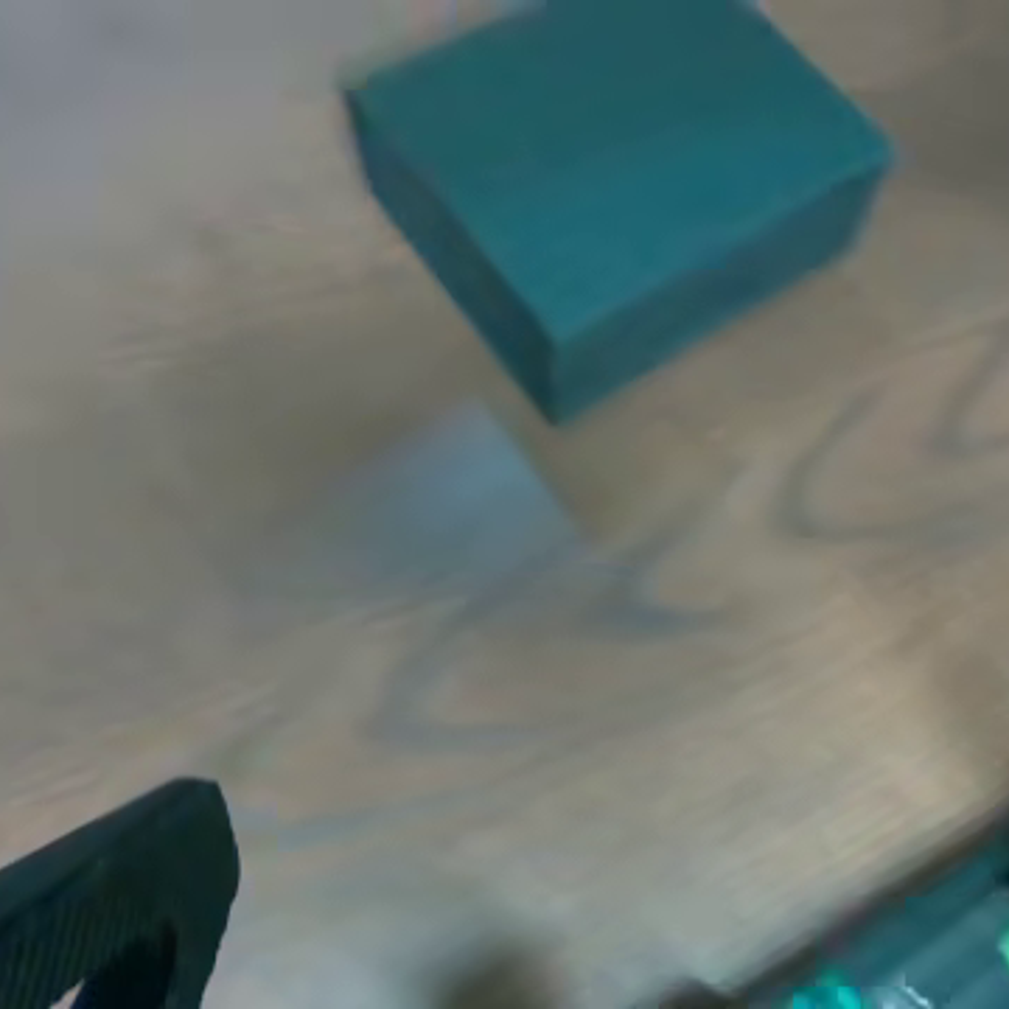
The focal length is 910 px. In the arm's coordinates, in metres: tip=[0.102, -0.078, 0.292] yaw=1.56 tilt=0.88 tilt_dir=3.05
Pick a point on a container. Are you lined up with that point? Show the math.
Container: pixel (615, 172)
Spot straight below the gripper: (571, 889)
Error right in the picture: about 0.007 m
Error up in the picture: about 0.303 m
Picture right, in the arm's axes = (cos(yaw), sin(yaw)) = (cos(1.56), sin(1.56)) = (0.011, 1.000)
Picture up, in the arm's axes = (-sin(yaw), cos(yaw)) = (-1.000, 0.011)
Move = error right * picture right + error up * picture up = 0.007 * (0.011, 1.000) + 0.303 * (-1.000, 0.011) = (-0.303, 0.010) m
Target = tip + move = (0.102, -0.078) + (-0.303, 0.010) = (-0.201, -0.068) m
Distance to move = sqrt((-0.303)^2 + 0.010^2) = 0.303 m
Lined up (within 0.02 m)? 0.303 >= 0.02, so no
